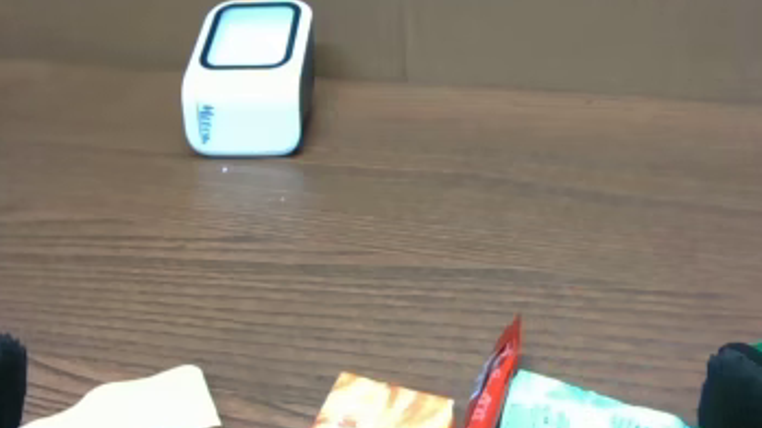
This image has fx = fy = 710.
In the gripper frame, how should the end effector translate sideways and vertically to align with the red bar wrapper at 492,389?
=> Right 5.1 cm, down 15.1 cm
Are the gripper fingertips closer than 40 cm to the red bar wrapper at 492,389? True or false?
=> True
